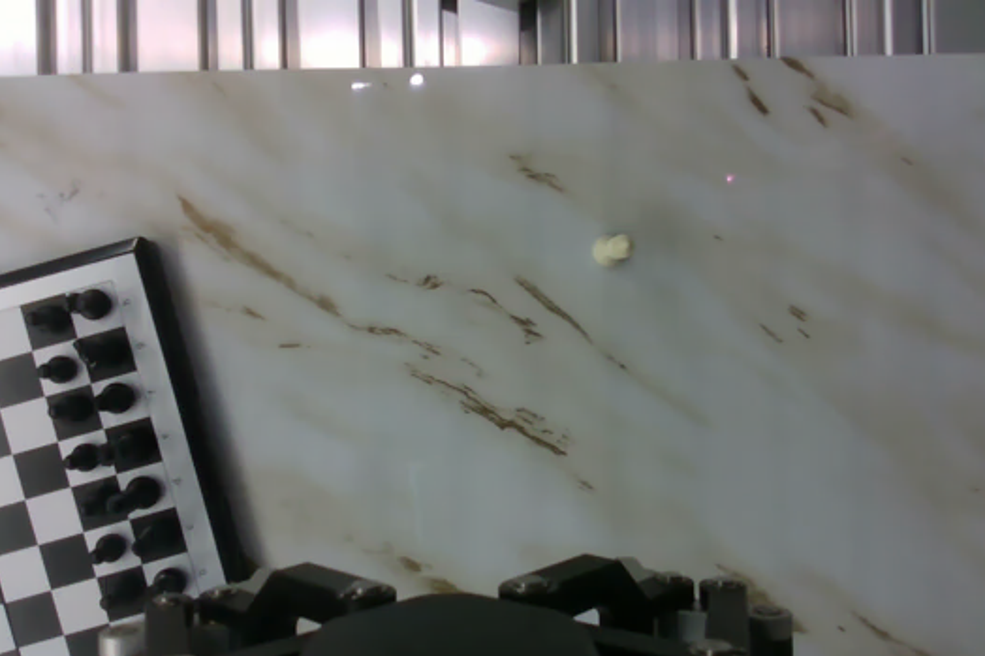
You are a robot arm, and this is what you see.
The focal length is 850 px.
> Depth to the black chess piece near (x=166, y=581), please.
406 mm
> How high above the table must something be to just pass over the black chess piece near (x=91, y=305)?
21 mm
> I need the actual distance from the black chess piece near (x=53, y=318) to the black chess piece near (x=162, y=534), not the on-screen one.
115 mm
